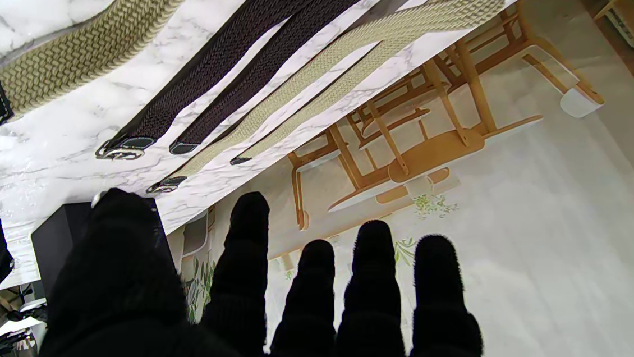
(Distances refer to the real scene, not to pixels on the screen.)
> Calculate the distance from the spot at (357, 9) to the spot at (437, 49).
18.8 centimetres
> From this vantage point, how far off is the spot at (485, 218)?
55.8 centimetres
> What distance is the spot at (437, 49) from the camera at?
41.9 centimetres
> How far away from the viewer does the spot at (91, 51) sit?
18.2 centimetres
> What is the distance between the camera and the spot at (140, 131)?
30.0 centimetres
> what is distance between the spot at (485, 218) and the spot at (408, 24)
40.8 centimetres
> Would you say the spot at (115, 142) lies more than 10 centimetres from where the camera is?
Yes
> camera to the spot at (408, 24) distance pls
28.0 centimetres
